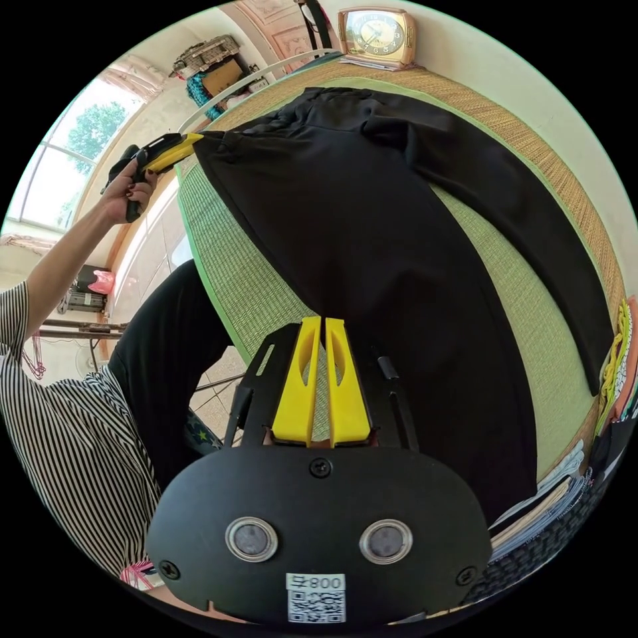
How far from the camera would you say point (471,395) is?

0.128 meters

Tell me if point (393,392) is farther away than point (347,164). (yes/no)

no

Verify: point (373,265) has smaller depth from the camera than point (281,405). (yes/no)

no

